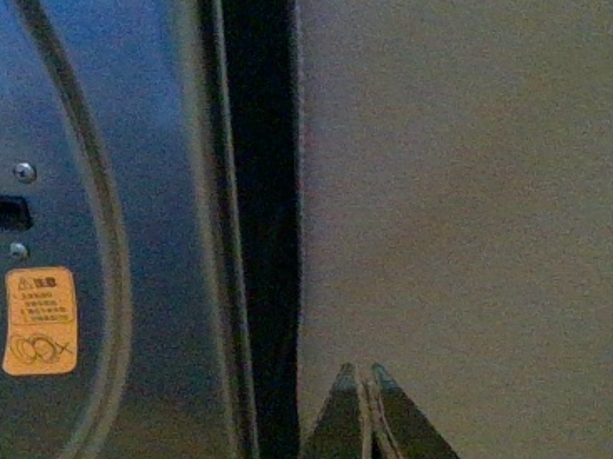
Who is nearer to the camera, the spot at pixel (122, 374) or the spot at pixel (383, 84)?
The spot at pixel (383, 84)
Who is nearer to the camera, the spot at pixel (530, 391) or the spot at pixel (540, 139)?
The spot at pixel (540, 139)
Who is nearer to the camera, the spot at pixel (204, 296) or the spot at pixel (490, 87)?
The spot at pixel (490, 87)
What's the camera depth reading for the spot at pixel (309, 69)?
~24.5 centimetres
